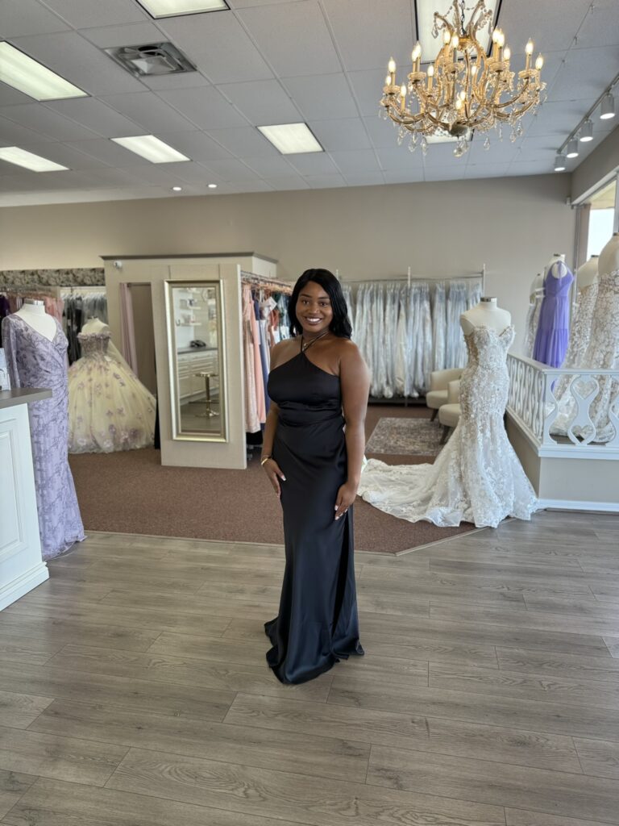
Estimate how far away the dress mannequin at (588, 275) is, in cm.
468.4
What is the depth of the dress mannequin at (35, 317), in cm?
339.3
